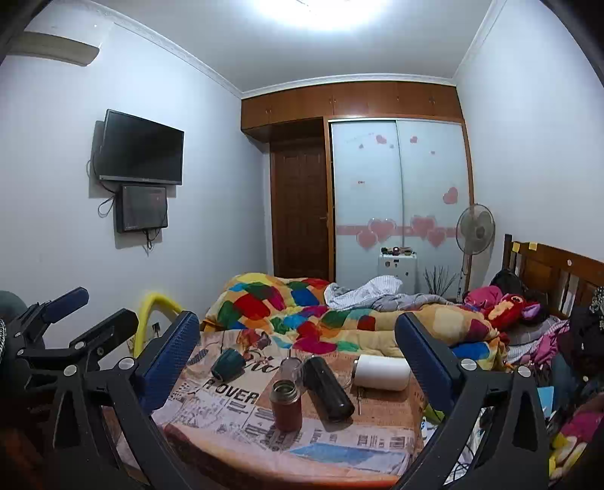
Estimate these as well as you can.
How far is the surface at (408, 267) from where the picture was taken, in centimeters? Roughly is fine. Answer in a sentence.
The distance from the camera to the surface at (408, 267) is 188 cm.

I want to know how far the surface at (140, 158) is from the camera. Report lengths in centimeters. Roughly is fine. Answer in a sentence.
The surface at (140, 158) appears at a camera distance of 118 cm.

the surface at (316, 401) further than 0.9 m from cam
No

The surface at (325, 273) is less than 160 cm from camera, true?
No

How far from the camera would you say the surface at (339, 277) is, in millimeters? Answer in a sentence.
In this image, the depth of the surface at (339, 277) is roughly 2446 mm.

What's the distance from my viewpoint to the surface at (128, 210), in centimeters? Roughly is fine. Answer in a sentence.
From the viewpoint of this photo, the surface at (128, 210) is 114 cm away.

